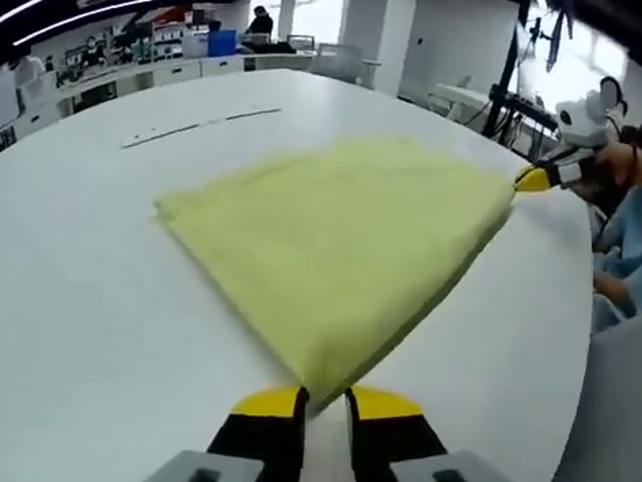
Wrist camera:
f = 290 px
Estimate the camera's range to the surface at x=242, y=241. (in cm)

About 19.8 cm.

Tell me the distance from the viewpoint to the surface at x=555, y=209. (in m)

Roughly 0.360 m from the viewpoint.

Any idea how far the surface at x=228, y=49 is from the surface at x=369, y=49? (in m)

It's about 2.624 m.

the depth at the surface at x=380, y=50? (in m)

3.643 m.

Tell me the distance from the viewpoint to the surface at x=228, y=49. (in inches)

Looks like 81.0 in.

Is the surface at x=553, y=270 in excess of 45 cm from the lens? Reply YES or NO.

NO

